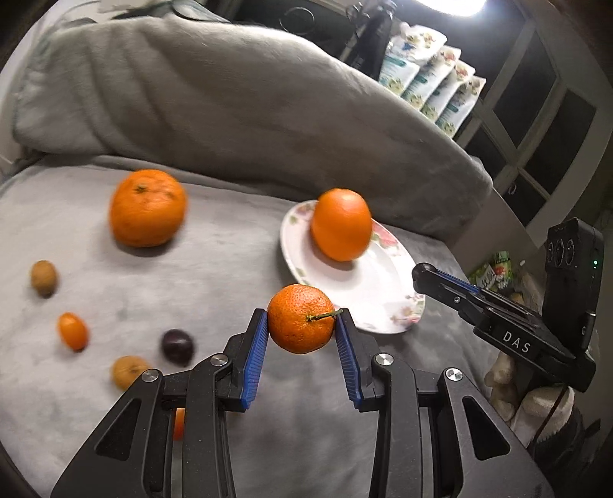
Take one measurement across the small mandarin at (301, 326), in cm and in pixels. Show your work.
Physical size ≈ 3.6 cm
Edges: (301, 284), (301, 354)
Size in pixels = 354 - 284 = 70 px
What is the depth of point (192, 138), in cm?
22.2
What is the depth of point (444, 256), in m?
0.42
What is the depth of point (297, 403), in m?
0.14
